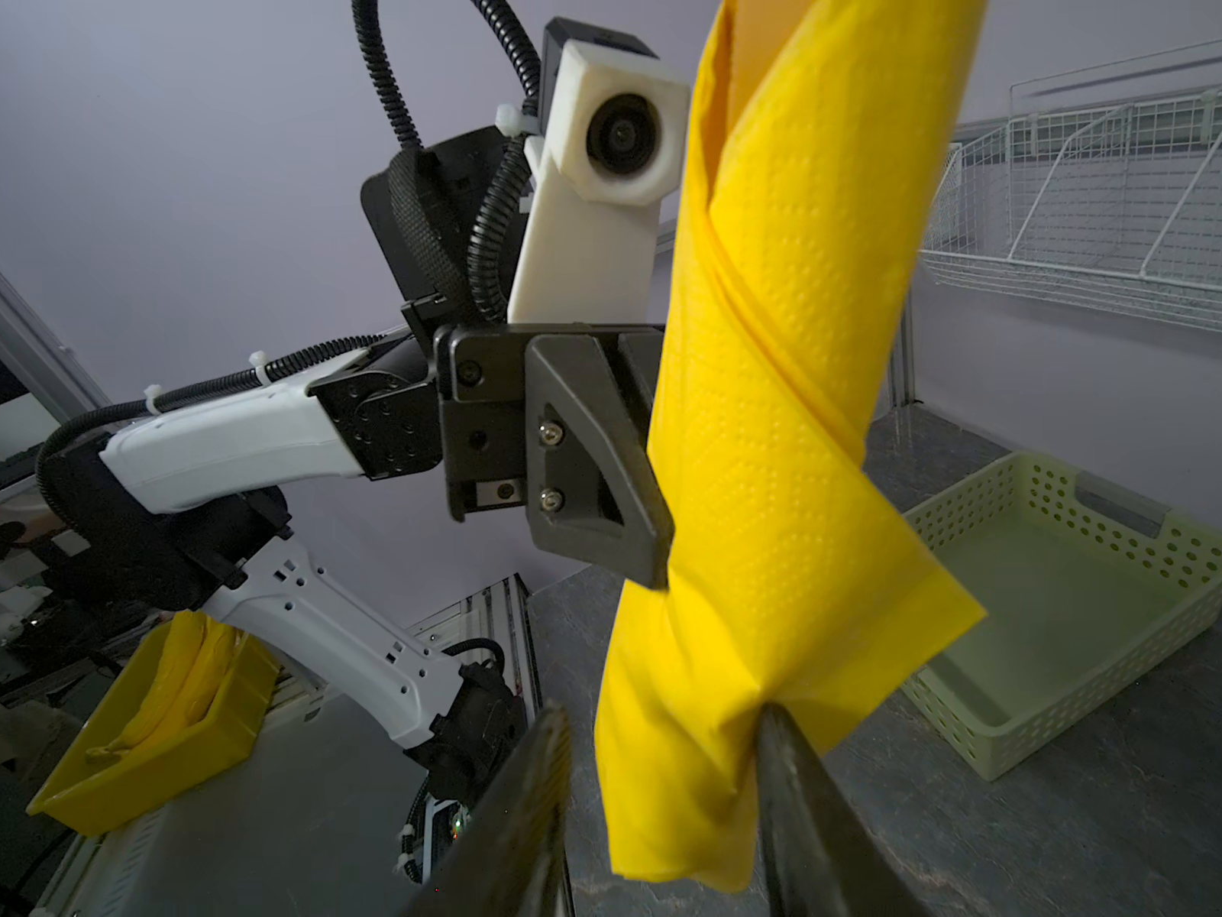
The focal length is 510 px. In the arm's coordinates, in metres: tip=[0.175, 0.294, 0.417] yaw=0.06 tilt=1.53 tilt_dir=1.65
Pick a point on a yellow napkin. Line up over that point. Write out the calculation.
Yellow napkin: at (808, 603)
Going straight down, the gripper lands at: (699, 832)
Gap right in the image ≈ 0.031 m
Gap up in the image ≈ 0.002 m
Image right, in the arm's axes = (cos(yaw), sin(yaw)) = (cos(0.06), sin(0.06)) = (0.998, 0.060)
Image up, in the arm's axes = (-sin(yaw), cos(yaw)) = (-0.060, 0.998)
Move = gap right * image right + gap up * image up = 0.031 * (0.998, 0.060) + 0.002 * (-0.060, 0.998) = (0.031, 0.004) m
Target = tip + move = (0.175, 0.294) + (0.031, 0.004) = (0.206, 0.298) m
Distance to move = sqrt(0.031^2 + 0.004^2) = 0.031 m
Lined up to begin with (within 0.02 m)? 0.031 >= 0.02, so no
